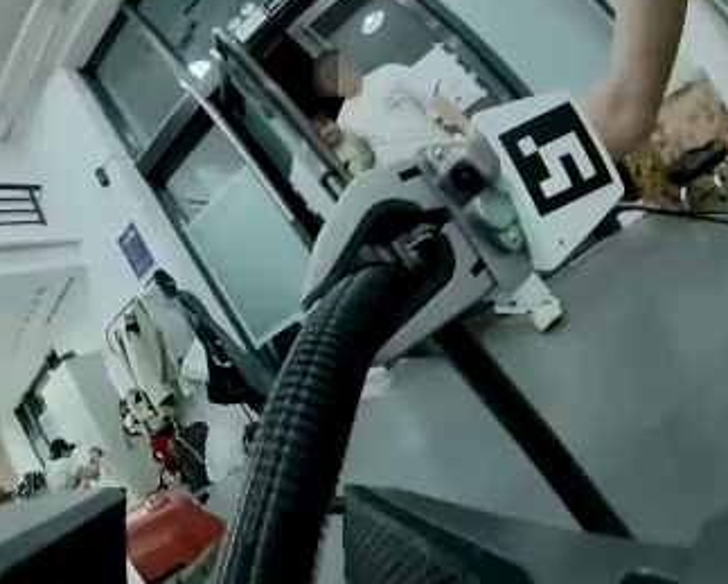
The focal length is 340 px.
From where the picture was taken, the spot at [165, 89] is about 2.71m away.
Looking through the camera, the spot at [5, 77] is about 2.12m away.
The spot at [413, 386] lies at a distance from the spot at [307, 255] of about 1.28m.
